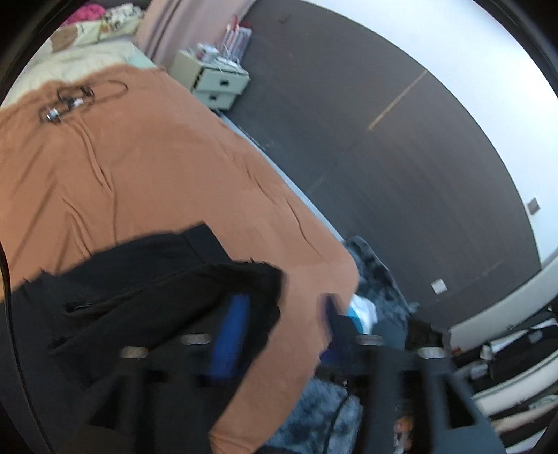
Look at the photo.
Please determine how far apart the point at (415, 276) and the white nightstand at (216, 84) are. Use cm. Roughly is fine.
around 173 centimetres
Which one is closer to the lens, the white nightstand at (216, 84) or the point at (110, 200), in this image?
the point at (110, 200)
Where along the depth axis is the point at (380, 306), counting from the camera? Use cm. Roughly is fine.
around 113 centimetres
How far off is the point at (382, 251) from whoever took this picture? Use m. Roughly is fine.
around 1.25 metres
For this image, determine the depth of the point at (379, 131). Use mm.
around 953 millimetres
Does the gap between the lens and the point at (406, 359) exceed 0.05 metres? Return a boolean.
true
